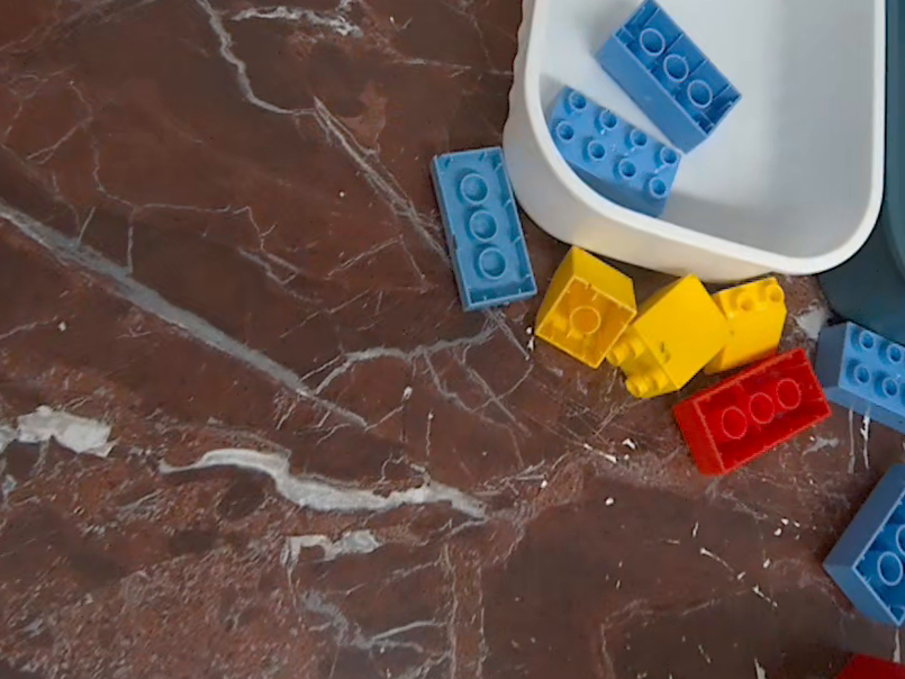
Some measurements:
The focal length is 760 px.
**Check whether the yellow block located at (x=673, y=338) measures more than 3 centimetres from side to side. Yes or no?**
Yes.

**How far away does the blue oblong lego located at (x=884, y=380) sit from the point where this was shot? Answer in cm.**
35.4 centimetres.

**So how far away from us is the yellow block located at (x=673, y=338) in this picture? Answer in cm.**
31.6 centimetres.

